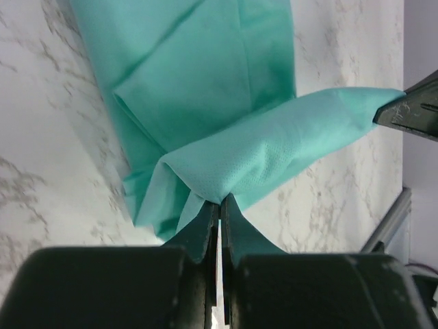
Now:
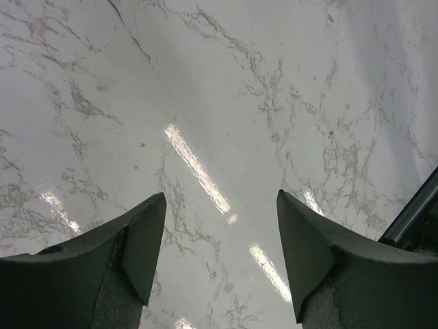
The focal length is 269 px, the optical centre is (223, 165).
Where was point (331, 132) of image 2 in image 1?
[319, 193]
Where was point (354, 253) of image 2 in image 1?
on the gripper
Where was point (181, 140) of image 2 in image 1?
hidden
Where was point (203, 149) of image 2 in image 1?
hidden
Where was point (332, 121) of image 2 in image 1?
[322, 184]
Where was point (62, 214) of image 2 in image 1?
hidden
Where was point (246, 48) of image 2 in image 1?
hidden
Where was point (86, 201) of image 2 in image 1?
hidden
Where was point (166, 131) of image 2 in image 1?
hidden
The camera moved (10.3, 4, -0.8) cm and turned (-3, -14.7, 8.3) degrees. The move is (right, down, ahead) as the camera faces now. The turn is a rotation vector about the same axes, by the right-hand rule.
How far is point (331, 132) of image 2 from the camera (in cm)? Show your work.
In image 1: (319, 193)
Lens distortion: small
Corrected for the turn = (319, 193) rotated by (3, 14.7, -8.3) degrees = (409, 160)
Disparity in x = 409 - 331 = 78 px
Pixels from centre = 409 - 223 = 186 px
Depth = (focal length · move right - pixels from centre · move ahead) / disparity = (269 · 10.3 - 186 · (-0.8)) / 78 = (2770.7 - (-148.8)) / 78 = 2919.5 / 78 = 37.4 cm
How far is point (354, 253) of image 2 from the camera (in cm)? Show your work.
In image 1: it moves with the camera, so can't triangulate
Depth ≈ 6.9 cm
